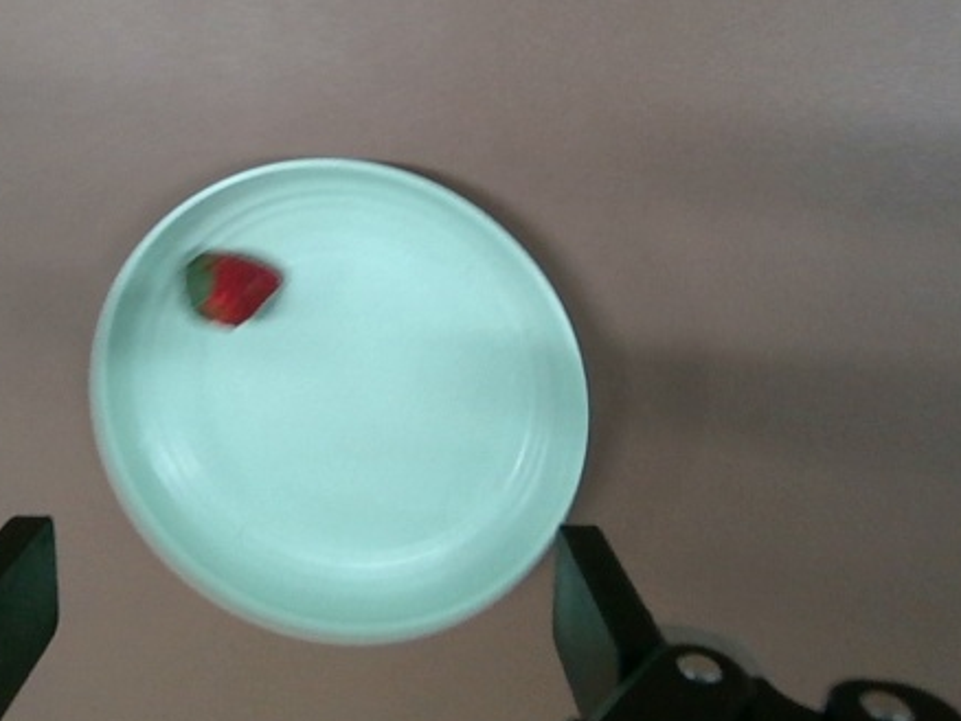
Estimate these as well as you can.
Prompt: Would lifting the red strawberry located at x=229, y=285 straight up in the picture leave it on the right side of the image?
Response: no

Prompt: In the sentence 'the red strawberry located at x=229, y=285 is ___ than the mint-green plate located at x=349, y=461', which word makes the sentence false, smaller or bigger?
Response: bigger

